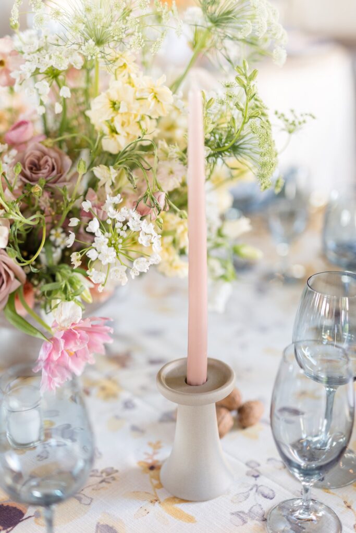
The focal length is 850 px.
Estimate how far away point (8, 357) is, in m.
0.834
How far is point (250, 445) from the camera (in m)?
0.806
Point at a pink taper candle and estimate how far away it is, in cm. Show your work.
Position in the image: (197, 246)
Edges: (195, 90), (197, 382)
Apparent size = sqrt((197 - 195)^2 + (382 - 90)^2) = 292 px
Physical size ≈ 23.0 cm
Distance = focal length * physical size / apparent size = 850 * 23.0 / 292 = 67.0 cm
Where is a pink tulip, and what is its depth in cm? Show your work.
Position in the image: (71, 351)
Edges: (41, 381), (108, 318)
Apparent size = sqrt((108 - 41)^2 + (381 - 318)^2) = 92 px
Physical size ≈ 7.7 cm
Distance = focal length * physical size / apparent size = 850 * 7.7 / 92 = 71.1 cm
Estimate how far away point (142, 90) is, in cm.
72.6
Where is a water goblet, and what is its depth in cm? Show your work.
Position in the image: (289, 222)
Edges: (284, 281), (294, 170)
Apparent size = sqrt((294 - 284)^2 + (281 - 170)^2) = 111 px
Physical size ≈ 14.8 cm
Distance = focal length * physical size / apparent size = 850 * 14.8 / 111 = 113.3 cm
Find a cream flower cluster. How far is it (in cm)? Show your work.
Position in the image: (116, 243)
Edges: (69, 233), (159, 252)
Apparent size = sqrt((159 - 69)^2 + (252 - 233)^2) = 92 px
Physical size ≈ 7.4 cm
Distance = focal length * physical size / apparent size = 850 * 7.4 / 92 = 68.4 cm
